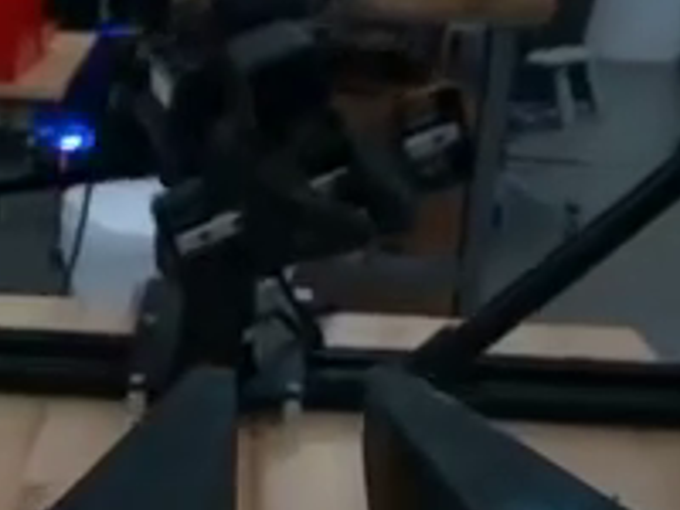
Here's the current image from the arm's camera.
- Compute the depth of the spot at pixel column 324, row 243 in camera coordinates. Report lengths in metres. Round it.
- 0.6 m
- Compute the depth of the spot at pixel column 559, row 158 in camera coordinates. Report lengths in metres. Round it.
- 4.2 m
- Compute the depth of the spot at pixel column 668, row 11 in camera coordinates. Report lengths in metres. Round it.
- 5.2 m
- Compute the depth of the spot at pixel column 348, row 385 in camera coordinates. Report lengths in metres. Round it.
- 0.8 m
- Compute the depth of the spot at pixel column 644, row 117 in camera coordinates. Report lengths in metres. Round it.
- 4.8 m
